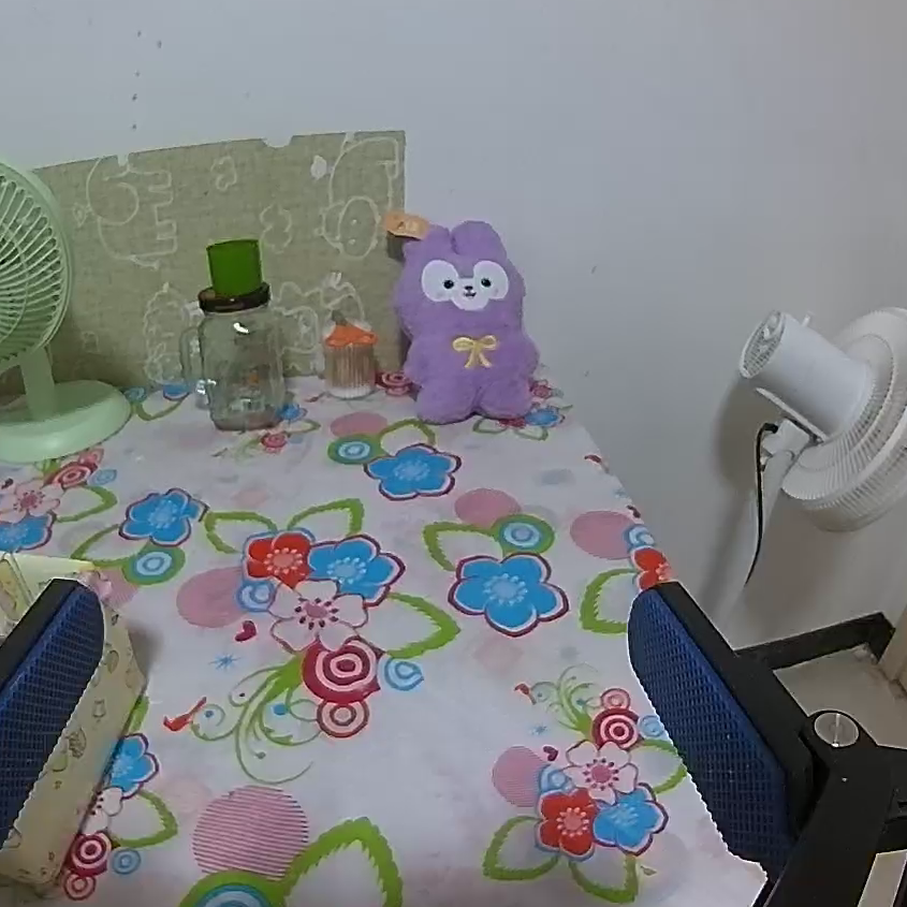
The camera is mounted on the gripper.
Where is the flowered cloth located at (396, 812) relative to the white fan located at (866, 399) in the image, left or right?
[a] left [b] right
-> a
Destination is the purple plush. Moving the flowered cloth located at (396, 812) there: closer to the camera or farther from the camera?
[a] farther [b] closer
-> a
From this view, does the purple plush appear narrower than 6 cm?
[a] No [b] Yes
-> a
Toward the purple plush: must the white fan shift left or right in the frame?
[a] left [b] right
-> a
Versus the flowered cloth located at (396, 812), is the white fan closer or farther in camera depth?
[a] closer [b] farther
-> b
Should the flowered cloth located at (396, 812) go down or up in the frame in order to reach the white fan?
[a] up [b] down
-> a
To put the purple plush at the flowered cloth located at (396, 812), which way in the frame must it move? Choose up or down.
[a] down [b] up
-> a
